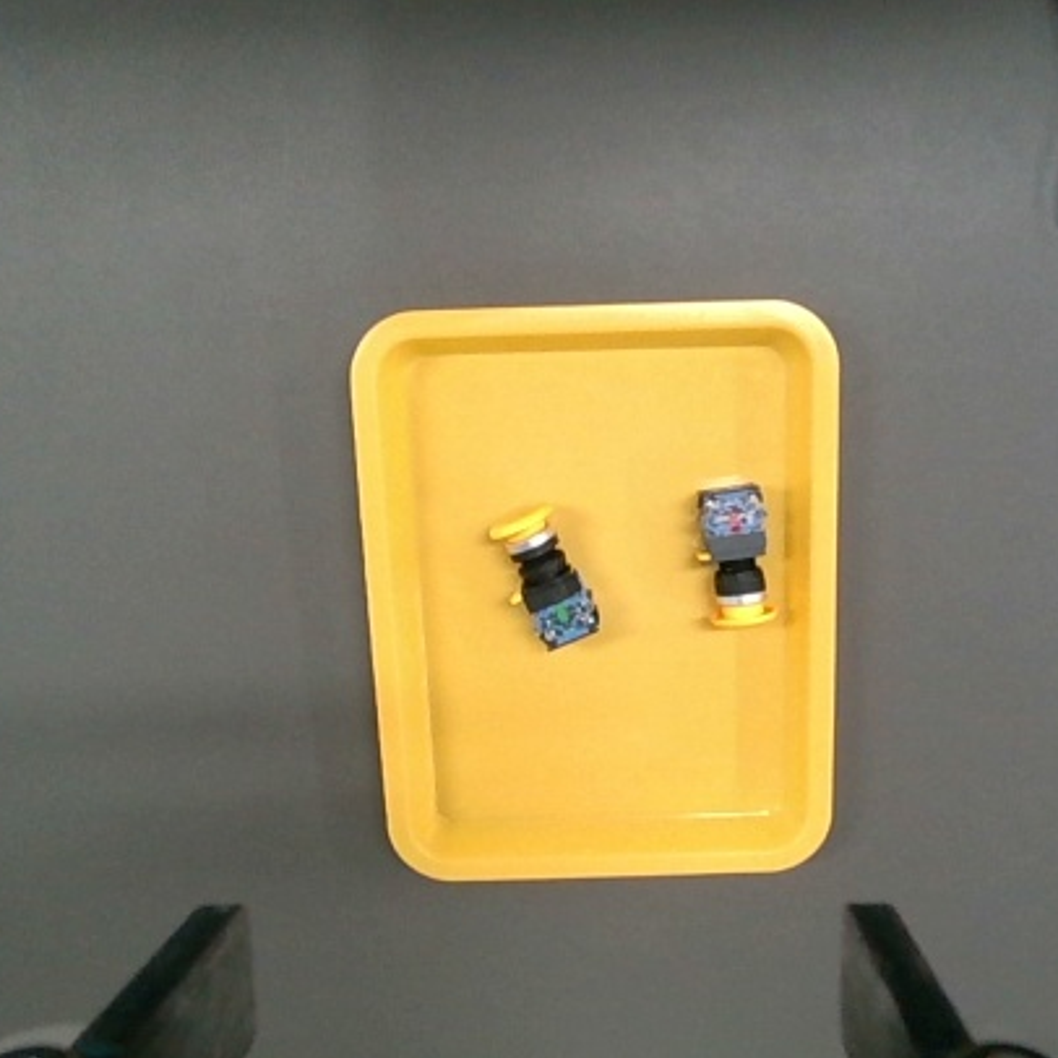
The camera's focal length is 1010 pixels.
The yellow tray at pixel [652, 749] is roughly 27cm across.
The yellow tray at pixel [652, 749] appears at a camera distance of 62cm.
